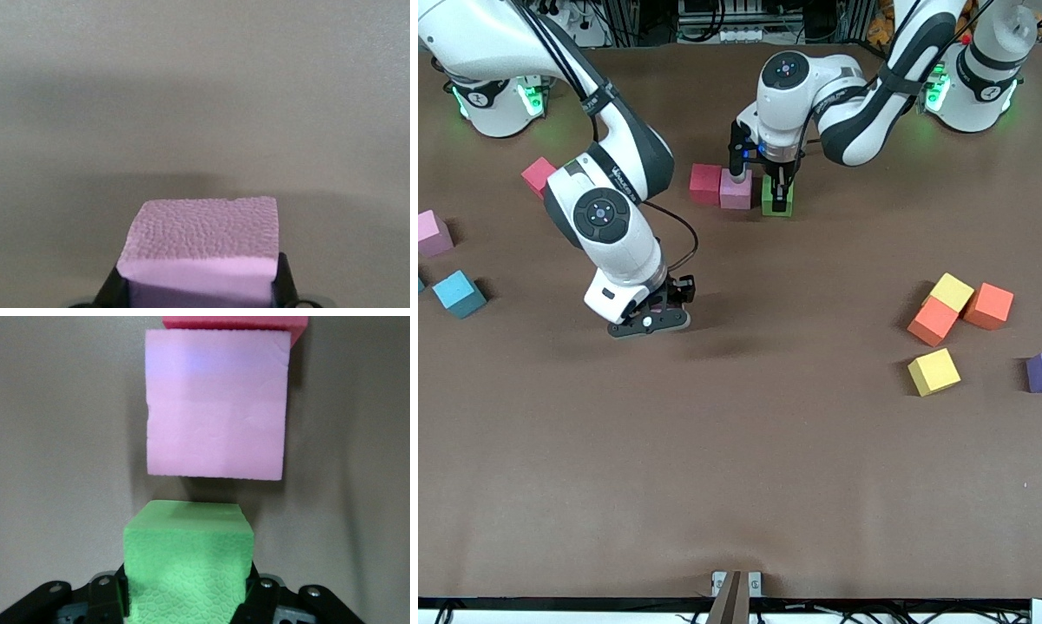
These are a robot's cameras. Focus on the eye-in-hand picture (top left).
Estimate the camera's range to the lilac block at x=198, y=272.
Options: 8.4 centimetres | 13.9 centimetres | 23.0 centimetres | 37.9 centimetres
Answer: 13.9 centimetres
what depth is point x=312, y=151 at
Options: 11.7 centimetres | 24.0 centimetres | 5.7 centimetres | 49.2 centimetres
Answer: 24.0 centimetres
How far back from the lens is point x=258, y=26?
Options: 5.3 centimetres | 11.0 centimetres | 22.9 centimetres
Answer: 22.9 centimetres
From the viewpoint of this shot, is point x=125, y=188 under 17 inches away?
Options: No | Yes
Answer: Yes
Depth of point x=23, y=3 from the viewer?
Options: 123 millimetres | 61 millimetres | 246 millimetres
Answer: 246 millimetres
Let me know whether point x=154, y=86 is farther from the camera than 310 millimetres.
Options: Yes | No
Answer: No
